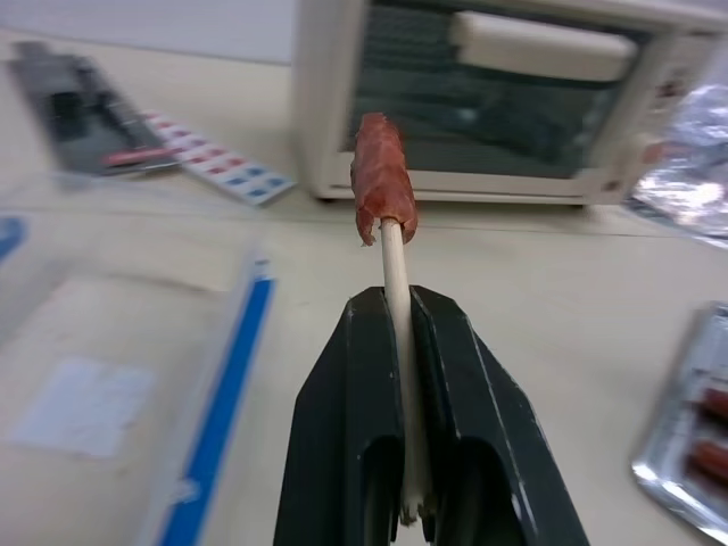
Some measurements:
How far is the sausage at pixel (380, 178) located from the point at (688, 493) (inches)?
About 9.0 inches.
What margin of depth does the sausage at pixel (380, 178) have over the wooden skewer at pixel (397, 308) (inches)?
Around 1.4 inches, I think.
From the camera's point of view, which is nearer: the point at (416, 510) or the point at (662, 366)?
The nearer one is the point at (416, 510).
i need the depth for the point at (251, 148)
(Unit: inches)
Somewhere near 16.0 inches.
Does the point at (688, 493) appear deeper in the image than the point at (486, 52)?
no
